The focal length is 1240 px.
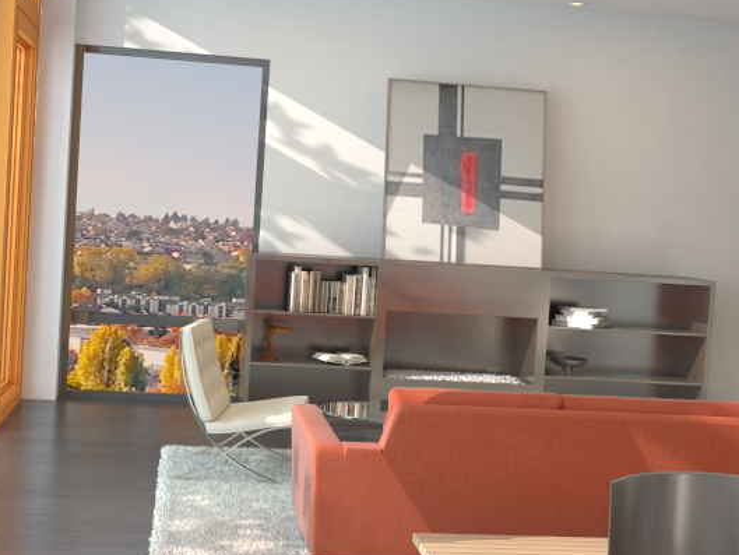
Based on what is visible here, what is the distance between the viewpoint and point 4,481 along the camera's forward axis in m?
6.33

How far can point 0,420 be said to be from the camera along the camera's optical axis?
7.91 metres

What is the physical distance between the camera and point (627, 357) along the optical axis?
9.53m

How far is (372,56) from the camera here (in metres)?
9.26

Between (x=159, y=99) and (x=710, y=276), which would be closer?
(x=159, y=99)

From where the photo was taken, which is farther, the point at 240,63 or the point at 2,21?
the point at 240,63

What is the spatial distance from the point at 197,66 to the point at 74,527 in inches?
177

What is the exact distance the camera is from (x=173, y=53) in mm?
9095

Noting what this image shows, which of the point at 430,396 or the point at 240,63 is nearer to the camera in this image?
the point at 430,396

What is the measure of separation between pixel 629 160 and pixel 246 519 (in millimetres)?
5061

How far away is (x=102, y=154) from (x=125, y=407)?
73.2 inches

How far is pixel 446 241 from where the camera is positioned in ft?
29.8

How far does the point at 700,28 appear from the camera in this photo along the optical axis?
9.61 m

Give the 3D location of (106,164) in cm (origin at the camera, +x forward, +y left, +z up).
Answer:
(910, 193, 83)

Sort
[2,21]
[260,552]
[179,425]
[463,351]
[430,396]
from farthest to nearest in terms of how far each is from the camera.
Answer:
[463,351] → [179,425] → [2,21] → [260,552] → [430,396]

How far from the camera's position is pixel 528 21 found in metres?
9.41

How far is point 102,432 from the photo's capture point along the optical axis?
308 inches

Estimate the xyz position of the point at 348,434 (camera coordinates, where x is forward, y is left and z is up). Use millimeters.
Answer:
(8346, 141, -1055)

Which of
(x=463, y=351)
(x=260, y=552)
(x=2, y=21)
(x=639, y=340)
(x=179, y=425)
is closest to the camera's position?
(x=260, y=552)

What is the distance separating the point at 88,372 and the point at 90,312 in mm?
450

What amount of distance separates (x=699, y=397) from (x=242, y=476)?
13.0ft

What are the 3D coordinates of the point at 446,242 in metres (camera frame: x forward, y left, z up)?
(9.07, -0.56, 0.26)

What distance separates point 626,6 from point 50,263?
4.62 metres
